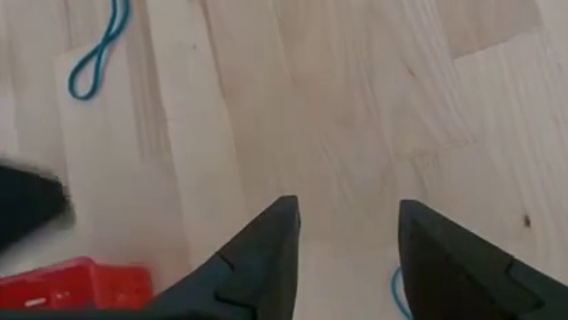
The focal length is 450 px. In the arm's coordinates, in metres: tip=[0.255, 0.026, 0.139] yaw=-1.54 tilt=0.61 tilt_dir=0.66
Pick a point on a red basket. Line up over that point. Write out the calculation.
Red basket: at (74, 284)
Spot straight below the gripper: (432, 203)
Error right in the picture ~ -0.191 m
Error up in the picture ~ -0.047 m
Picture right, in the arm's axes = (cos(yaw), sin(yaw)) = (cos(-1.54), sin(-1.54)) = (0.031, -1.000)
Picture up, in the arm's axes = (-sin(yaw), cos(yaw)) = (1.000, 0.031)
Move = error right * picture right + error up * picture up = -0.191 * (0.031, -1.000) + (-0.047) * (1.000, 0.031) = (-0.053, 0.190) m
New position = tip + move = (0.255, 0.026) + (-0.053, 0.190) = (0.202, 0.216) m
Distance to move = sqrt((-0.053)**2 + 0.190**2) = 0.197 m
Lined up before moving (within 0.02 m)? 0.197 >= 0.02, so no
